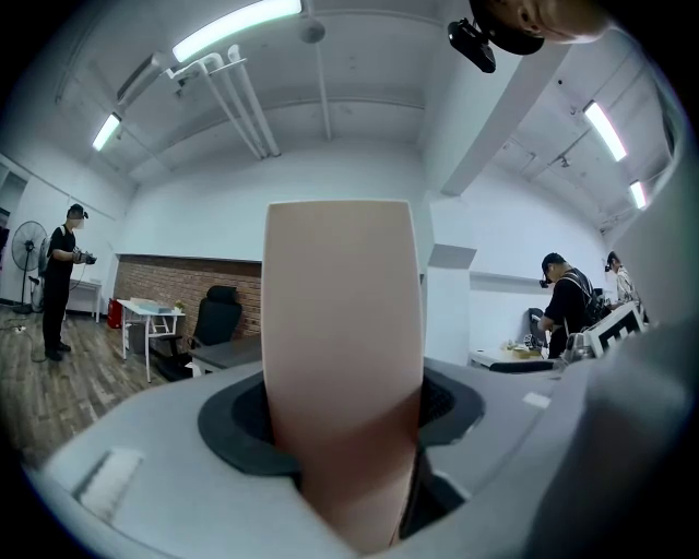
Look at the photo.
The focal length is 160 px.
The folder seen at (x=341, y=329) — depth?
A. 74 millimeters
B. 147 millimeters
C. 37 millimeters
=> A.
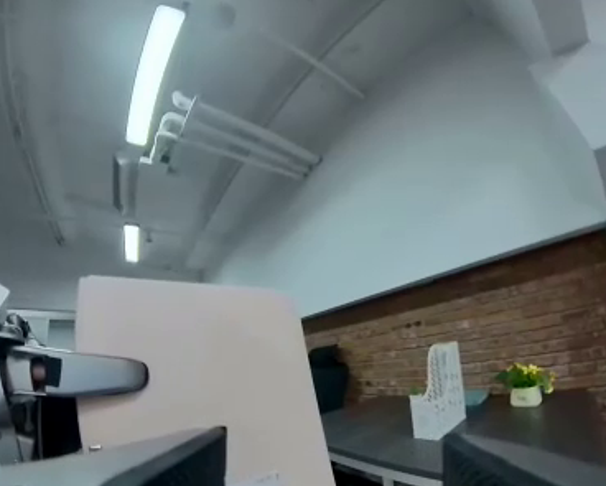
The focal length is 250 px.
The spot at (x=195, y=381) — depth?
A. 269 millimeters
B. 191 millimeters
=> B.
